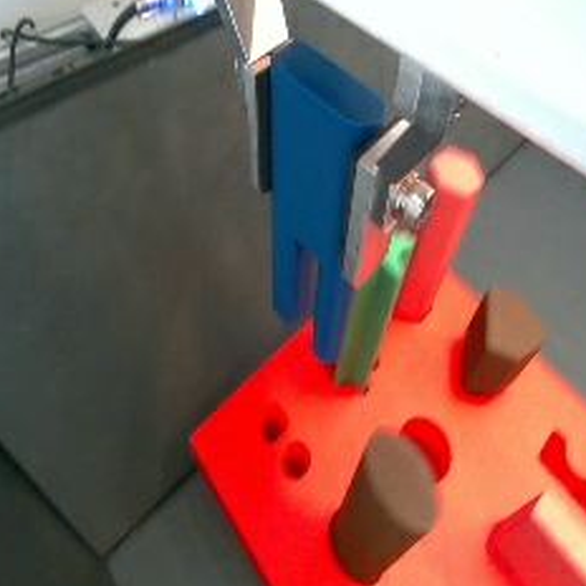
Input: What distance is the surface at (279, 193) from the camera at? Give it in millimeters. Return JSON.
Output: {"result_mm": 154}
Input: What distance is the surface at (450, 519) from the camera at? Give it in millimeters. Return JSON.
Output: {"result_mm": 248}
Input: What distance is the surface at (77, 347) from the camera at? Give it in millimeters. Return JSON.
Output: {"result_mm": 251}
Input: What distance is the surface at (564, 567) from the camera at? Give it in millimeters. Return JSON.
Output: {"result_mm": 198}
